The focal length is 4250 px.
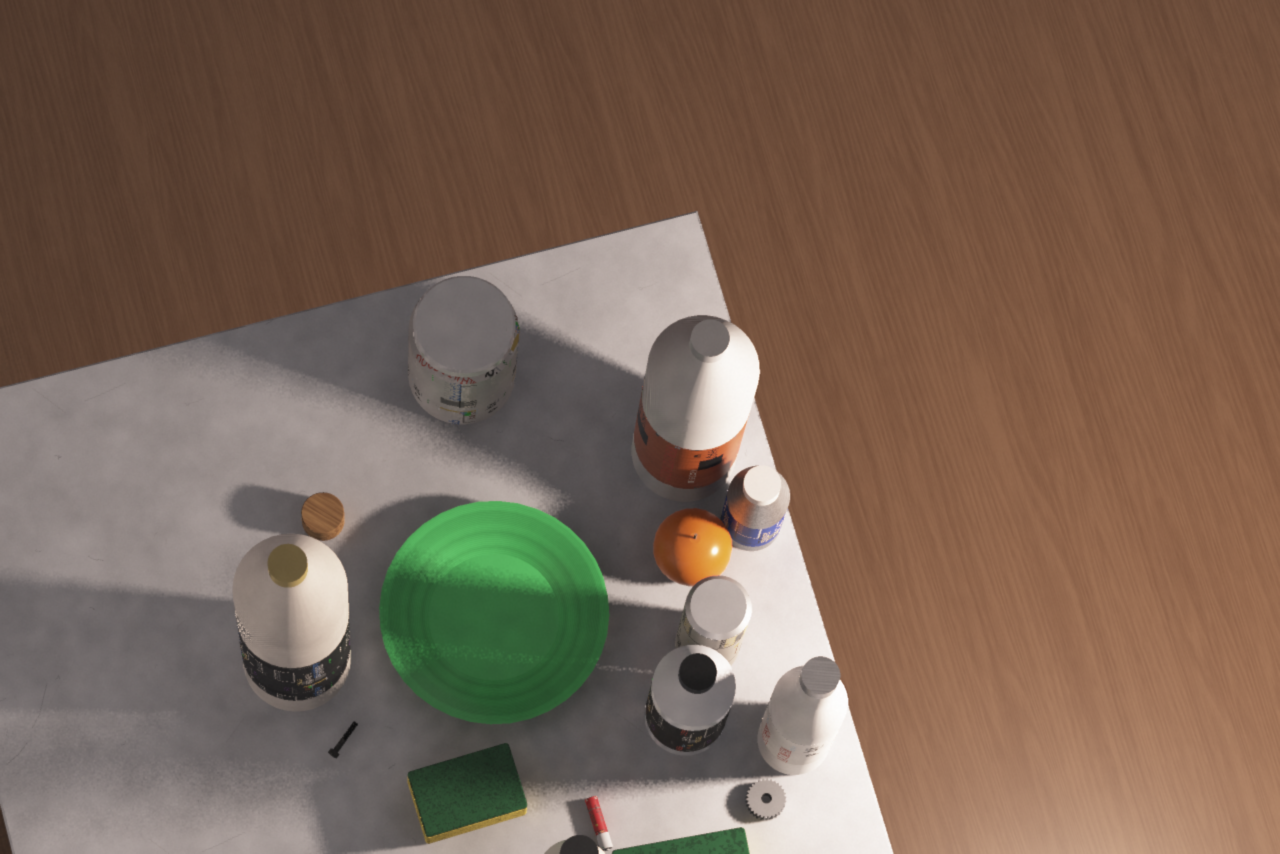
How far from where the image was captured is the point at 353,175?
4264 millimetres

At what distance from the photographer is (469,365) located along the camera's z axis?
3407 millimetres

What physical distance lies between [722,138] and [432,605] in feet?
3.13

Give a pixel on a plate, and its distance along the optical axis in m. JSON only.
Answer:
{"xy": [494, 612], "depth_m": 3.490}

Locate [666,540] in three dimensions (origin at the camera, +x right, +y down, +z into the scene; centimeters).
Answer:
(2.2, 9.3, 346.6)

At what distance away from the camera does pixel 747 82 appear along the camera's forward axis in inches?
169.91

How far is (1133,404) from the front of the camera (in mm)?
4241

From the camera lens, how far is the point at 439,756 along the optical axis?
3458 millimetres

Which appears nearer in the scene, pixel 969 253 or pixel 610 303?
pixel 610 303

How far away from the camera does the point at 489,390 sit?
136.19 inches

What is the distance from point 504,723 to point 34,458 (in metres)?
0.45

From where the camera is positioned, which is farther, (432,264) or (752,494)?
(432,264)

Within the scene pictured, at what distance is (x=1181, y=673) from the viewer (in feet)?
13.66

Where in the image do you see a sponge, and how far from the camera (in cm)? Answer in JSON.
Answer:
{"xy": [467, 793], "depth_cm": 341.4}

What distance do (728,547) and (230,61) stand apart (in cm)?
105.9

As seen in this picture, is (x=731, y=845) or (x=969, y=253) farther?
(x=969, y=253)

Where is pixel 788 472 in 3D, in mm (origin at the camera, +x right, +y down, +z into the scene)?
(147, 45, 4201)

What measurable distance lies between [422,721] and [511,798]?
0.11 metres

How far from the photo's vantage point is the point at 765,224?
14.020 ft
